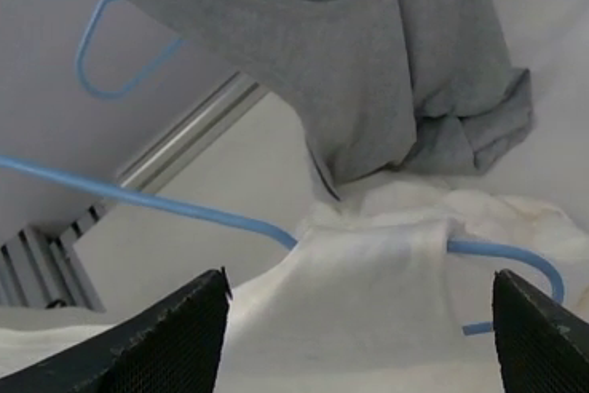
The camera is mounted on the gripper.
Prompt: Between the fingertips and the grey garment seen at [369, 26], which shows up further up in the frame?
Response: The grey garment seen at [369, 26].

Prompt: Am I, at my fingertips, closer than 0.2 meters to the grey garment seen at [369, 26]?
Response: No.

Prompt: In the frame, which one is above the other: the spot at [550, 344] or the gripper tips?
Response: The gripper tips.

